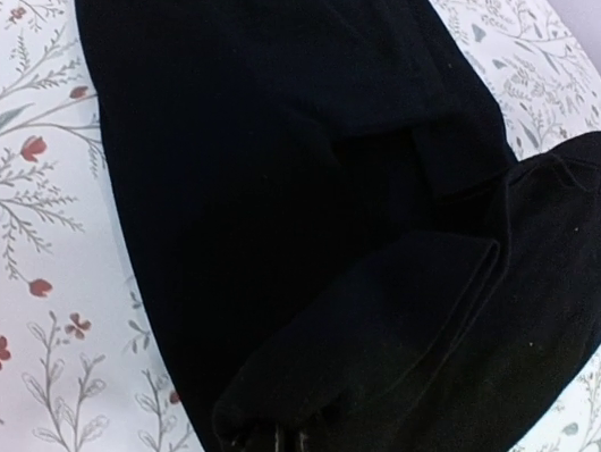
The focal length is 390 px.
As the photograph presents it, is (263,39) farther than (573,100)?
No

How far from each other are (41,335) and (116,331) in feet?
0.12

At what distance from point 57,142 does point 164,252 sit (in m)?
0.09

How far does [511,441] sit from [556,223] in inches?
5.60

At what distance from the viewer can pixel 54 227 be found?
0.534ft

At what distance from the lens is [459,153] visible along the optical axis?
0.811ft

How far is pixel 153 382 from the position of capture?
0.16m

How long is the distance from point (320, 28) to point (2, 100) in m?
0.20

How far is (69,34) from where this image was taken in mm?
193

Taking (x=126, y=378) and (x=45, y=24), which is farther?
(x=45, y=24)

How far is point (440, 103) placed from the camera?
0.26m

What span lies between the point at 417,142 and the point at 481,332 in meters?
0.12

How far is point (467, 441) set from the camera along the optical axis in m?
0.17

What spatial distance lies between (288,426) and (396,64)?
0.799ft

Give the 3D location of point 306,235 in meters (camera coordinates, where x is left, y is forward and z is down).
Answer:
(-0.003, 0.195, 0.005)

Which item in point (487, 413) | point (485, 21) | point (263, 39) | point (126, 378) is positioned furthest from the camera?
point (485, 21)

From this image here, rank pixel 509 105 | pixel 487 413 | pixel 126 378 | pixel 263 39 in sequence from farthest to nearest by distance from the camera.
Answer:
pixel 509 105 → pixel 263 39 → pixel 487 413 → pixel 126 378

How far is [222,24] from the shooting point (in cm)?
21.0

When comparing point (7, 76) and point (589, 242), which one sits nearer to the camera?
point (7, 76)

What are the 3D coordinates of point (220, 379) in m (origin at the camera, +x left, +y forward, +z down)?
(0.036, 0.164, 0.070)

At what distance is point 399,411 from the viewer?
15.8 cm

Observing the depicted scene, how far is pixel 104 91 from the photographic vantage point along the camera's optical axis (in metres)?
0.18

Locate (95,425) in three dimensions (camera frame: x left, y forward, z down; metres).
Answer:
(0.092, 0.144, 0.092)
